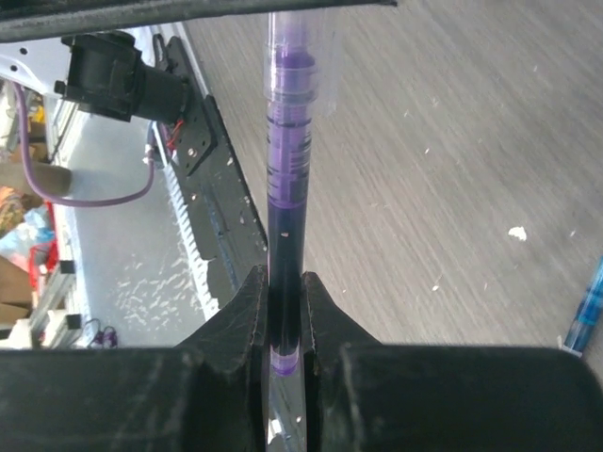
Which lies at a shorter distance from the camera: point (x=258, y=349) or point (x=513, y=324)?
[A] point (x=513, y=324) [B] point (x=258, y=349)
[B] point (x=258, y=349)
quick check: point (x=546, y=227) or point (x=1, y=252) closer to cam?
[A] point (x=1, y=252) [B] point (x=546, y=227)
[B] point (x=546, y=227)
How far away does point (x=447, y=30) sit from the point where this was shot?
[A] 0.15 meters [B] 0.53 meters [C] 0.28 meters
[C] 0.28 meters
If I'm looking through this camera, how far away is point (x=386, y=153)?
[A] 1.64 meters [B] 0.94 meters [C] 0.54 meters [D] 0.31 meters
[D] 0.31 meters
